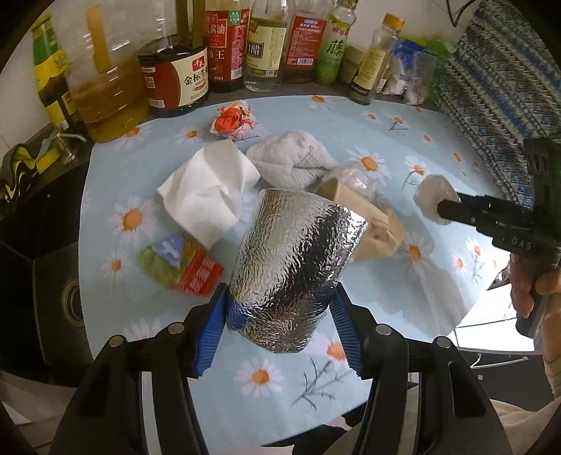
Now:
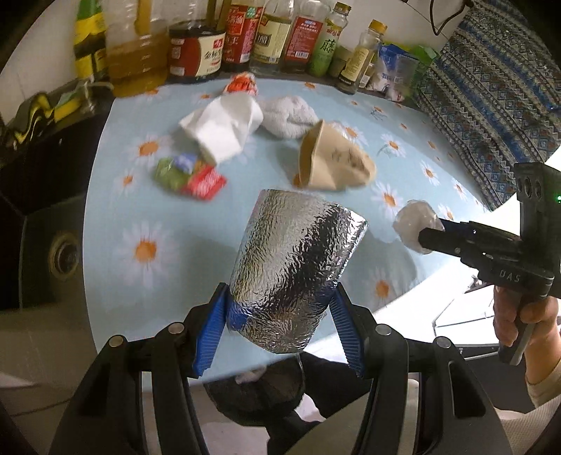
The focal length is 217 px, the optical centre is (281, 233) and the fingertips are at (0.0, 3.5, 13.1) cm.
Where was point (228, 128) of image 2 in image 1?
[217, 197]
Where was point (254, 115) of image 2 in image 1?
[247, 177]
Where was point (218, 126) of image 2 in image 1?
[204, 197]
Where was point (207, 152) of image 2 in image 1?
[194, 239]
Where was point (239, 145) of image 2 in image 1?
[234, 216]
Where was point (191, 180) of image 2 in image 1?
[180, 279]
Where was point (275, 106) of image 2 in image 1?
[274, 154]
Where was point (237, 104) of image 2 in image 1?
[225, 161]
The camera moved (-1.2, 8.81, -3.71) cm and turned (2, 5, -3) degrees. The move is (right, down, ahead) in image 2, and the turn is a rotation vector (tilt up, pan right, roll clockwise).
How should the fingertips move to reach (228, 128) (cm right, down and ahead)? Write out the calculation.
Match in image 1: (217, 197)
Lens distortion: too large to triangulate
Depth by eye ≈ 21.5 cm
Right of the camera ≈ -5.9 cm
Down from the camera ≈ -11.7 cm
From the fingertips = (right, down, depth) − fingertips = (-5.9, -11.7, 21.5) − (0.0, 3.5, 13.1) = (-5.9, -15.2, 8.4) cm
If I closed now, would that point be between the fingertips? no
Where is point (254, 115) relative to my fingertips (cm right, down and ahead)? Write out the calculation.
Match in image 1: (247, 177)
Lens distortion: too large to triangulate
Depth by eye ≈ 21.7 cm
Right of the camera ≈ -3.0 cm
Down from the camera ≈ -13.3 cm
From the fingertips = (right, down, depth) − fingertips = (-3.0, -13.3, 21.7) − (0.0, 3.5, 13.1) = (-3.0, -16.8, 8.6) cm
If I closed now, would that point be between the fingertips? no
